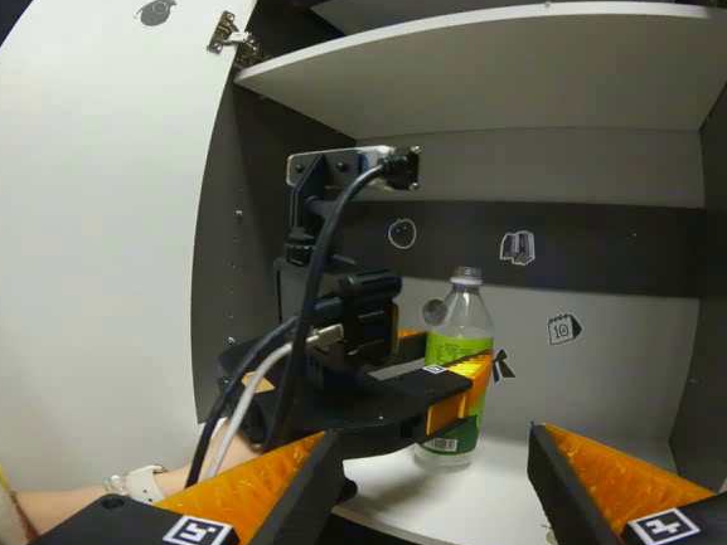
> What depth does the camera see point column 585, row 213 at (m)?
I'd estimate 0.400 m.
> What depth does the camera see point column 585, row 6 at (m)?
I'd estimate 0.195 m.
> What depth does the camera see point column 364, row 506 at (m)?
I'd estimate 0.292 m.
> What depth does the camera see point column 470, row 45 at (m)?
I'd estimate 0.278 m.
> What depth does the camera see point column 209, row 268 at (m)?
I'd estimate 0.407 m.
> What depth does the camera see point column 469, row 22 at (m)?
I'd estimate 0.244 m.
